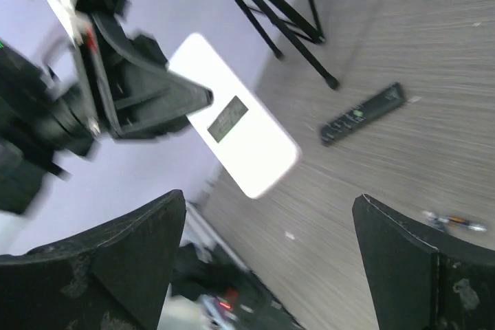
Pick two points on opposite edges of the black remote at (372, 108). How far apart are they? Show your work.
Actual span: about 14.8 cm
Edge pixels: (321, 139), (403, 91)
Span in the image = sqrt((403 - 321)^2 + (139 - 91)^2) = 95 px
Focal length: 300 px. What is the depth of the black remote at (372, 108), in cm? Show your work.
Distance from the camera = focal length * actual span / span in the image = 300 * 14.8 / 95 = 46.7 cm
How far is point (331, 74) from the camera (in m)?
0.567
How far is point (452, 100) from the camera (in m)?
0.388
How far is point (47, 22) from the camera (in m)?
0.556
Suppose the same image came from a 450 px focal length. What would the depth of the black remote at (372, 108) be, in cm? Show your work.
Distance from the camera = focal length * actual span / span in the image = 450 * 14.8 / 95 = 70.1 cm
